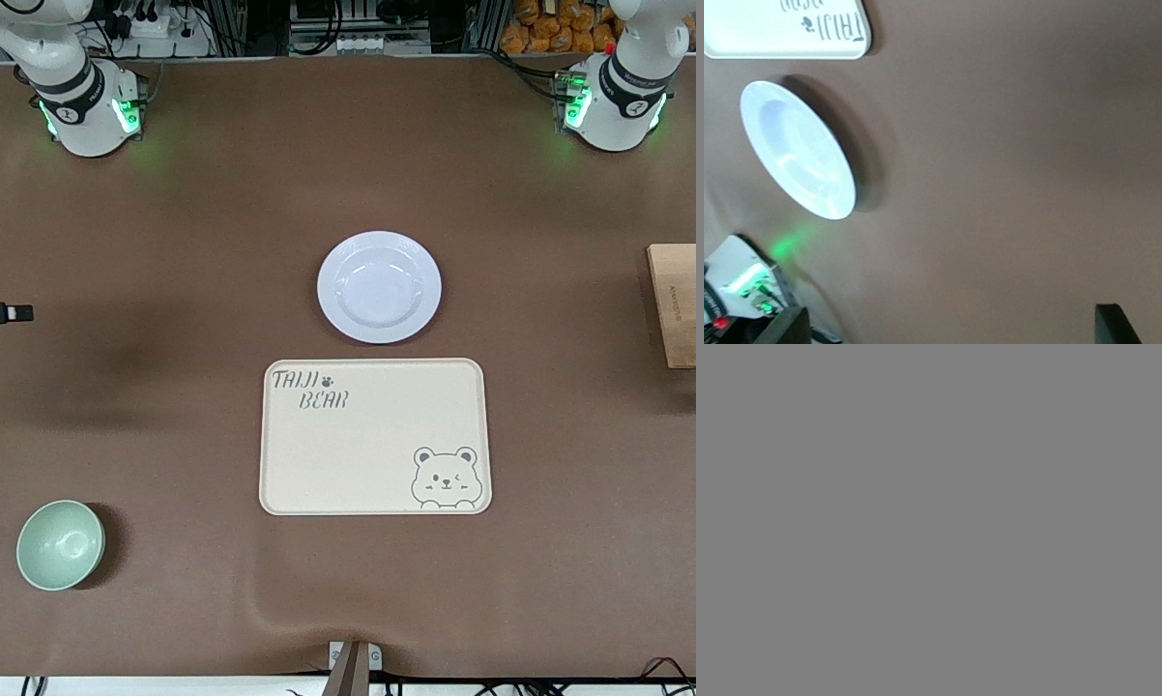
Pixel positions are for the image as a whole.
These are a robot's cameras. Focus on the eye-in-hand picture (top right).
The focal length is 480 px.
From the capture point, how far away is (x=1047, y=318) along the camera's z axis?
22.85 inches

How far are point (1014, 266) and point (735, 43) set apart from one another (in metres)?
0.48

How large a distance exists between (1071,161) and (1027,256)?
155mm

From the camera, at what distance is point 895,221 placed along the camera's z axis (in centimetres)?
68.1

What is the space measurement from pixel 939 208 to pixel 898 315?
13.21 inches

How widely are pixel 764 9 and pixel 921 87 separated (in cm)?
24.2

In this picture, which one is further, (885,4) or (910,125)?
(910,125)

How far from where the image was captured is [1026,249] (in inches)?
21.04

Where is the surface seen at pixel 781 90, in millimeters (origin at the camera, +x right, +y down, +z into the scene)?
(-184, -101, 610)

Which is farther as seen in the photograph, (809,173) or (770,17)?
(809,173)

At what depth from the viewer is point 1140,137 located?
14.41 inches

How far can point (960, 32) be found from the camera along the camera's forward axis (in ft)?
1.40

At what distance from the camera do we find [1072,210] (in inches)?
17.94

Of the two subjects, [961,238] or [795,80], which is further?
[795,80]

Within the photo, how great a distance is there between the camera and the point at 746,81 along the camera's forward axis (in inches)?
29.03

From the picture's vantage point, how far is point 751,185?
94.8 centimetres

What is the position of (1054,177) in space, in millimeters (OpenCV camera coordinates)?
(115, 5, 449)

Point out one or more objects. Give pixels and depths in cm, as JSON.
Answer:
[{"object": "plate", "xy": [800, 150], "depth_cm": 72.6}]
